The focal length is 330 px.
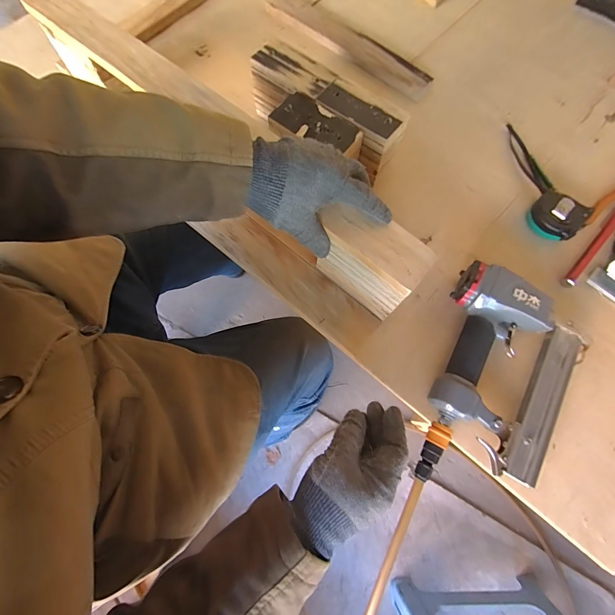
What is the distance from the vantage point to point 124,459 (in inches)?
12.83

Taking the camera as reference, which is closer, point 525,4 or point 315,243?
point 315,243

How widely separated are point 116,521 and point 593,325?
2.039 ft

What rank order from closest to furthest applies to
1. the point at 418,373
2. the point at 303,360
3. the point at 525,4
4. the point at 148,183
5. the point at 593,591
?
1. the point at 148,183
2. the point at 418,373
3. the point at 303,360
4. the point at 525,4
5. the point at 593,591

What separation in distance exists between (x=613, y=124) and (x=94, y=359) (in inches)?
33.25

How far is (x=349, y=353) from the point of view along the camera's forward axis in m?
0.423

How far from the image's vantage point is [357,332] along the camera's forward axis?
0.427m

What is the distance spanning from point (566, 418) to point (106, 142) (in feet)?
1.879

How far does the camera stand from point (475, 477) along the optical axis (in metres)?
0.927

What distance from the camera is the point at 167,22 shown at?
60.6cm

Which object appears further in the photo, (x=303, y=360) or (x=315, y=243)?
(x=303, y=360)

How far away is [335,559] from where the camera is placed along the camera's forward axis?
2.832 feet

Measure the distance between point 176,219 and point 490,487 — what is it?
1061 millimetres

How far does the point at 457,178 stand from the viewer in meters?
0.520

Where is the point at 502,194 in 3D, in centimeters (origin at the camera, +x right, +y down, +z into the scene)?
(30.6, -17.8, 50.9)

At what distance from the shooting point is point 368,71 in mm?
575

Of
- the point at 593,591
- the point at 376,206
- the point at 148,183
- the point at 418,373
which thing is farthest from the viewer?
the point at 593,591

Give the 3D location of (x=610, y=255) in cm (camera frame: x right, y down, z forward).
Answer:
(42.9, -7.4, 46.0)

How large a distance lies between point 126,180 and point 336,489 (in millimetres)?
319

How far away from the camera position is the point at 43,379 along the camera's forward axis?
8.83 inches

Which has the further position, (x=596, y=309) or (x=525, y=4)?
(x=525, y=4)

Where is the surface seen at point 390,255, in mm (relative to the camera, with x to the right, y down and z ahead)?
(88, -56, 345)

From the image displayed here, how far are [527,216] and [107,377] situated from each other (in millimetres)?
597
